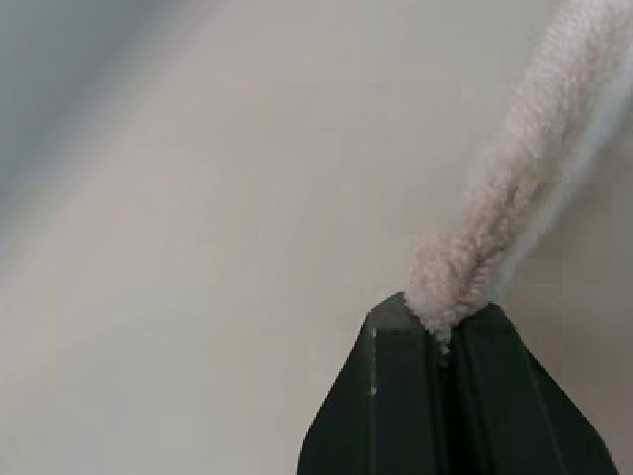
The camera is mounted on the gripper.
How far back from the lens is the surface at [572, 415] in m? approximately 0.066 metres
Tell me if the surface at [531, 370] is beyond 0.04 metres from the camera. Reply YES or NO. YES
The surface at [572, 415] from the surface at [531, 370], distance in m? approximately 0.007 metres
